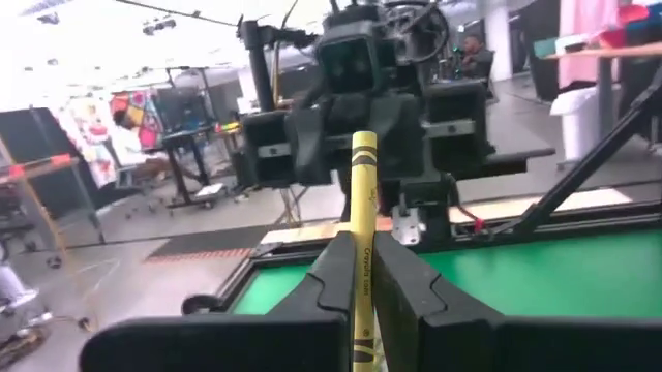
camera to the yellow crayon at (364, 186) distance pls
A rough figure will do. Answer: Somewhere near 0.1 m.
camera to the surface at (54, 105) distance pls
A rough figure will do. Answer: Somewhere near 4.5 m.
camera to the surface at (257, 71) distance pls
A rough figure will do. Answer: Somewhere near 1.0 m.
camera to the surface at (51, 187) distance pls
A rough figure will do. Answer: Somewhere near 3.5 m.
